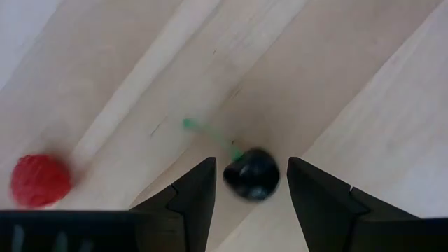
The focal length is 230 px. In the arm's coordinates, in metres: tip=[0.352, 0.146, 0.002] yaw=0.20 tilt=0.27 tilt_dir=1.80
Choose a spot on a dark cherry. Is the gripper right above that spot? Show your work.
Dark cherry: pixel (253, 174)
Where the gripper would land: (246, 167)
Gap right in the picture ≈ 0.002 m
Gap up in the picture ≈ 0.000 m
Picture right, in the arm's axes = (cos(yaw), sin(yaw)) = (cos(0.20), sin(0.20)) = (0.980, 0.199)
Picture up, in the arm's axes = (-sin(yaw), cos(yaw)) = (-0.199, 0.980)
Move = gap right · picture right + gap up · picture up = 0.002 · (0.980, 0.199) + 0.000 · (-0.199, 0.980) = (0.002, 0.000) m
Goal = tip + move = (0.352, 0.146) + (0.002, 0.000) = (0.354, 0.146) m
Distance to move = √(0.002² + 0.000²) = 0.002 m
Lined up (within 0.02 m)? 0.002 < 0.02, so yes
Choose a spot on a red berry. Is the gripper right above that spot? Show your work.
Red berry: pixel (40, 180)
Where the gripper would land: (246, 167)
Gap right in the picture ≈ -0.095 m
Gap up in the picture ≈ -0.003 m
Picture right, in the arm's axes = (cos(yaw), sin(yaw)) = (cos(0.20), sin(0.20)) = (0.980, 0.199)
Picture up, in the arm's axes = (-sin(yaw), cos(yaw)) = (-0.199, 0.980)
Move = gap right · picture right + gap up · picture up = -0.095 · (0.980, 0.199) + (-0.003) · (-0.199, 0.980) = (-0.093, -0.022) m
Goal = tip + move = (0.352, 0.146) + (-0.093, -0.022) = (0.259, 0.124) m
Distance to move = √((-0.093)² + (-0.022)²) = 0.096 m
Lined up (within 0.02 m)? 0.096 ≥ 0.02, so no
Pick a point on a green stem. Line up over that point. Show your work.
Green stem: pixel (208, 133)
Where the gripper would land: (246, 167)
Gap right in the picture ≈ -0.018 m
Gap up in the picture ≈ 0.017 m
Picture right, in the arm's axes = (cos(yaw), sin(yaw)) = (cos(0.20), sin(0.20)) = (0.980, 0.199)
Picture up, in the arm's axes = (-sin(yaw), cos(yaw)) = (-0.199, 0.980)
Move = gap right · picture right + gap up · picture up = -0.018 · (0.980, 0.199) + 0.017 · (-0.199, 0.980) = (-0.021, 0.013) m
Goal = tip + move = (0.352, 0.146) + (-0.021, 0.013) = (0.331, 0.159) m
Distance to move = √((-0.021)² + 0.013²) = 0.025 m
Lined up to begin with (within 0.02 m)? 0.025 ≥ 0.02, so no
